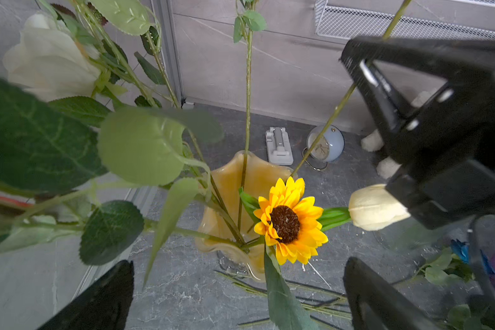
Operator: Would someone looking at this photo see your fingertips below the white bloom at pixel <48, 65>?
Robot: Yes.
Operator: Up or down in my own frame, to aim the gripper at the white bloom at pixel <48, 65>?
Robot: Move the gripper up.
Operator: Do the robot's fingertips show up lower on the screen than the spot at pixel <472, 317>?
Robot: No.
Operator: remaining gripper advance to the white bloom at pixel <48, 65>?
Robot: Approx. 0.104 metres.
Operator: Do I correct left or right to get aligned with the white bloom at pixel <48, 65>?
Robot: That's left.
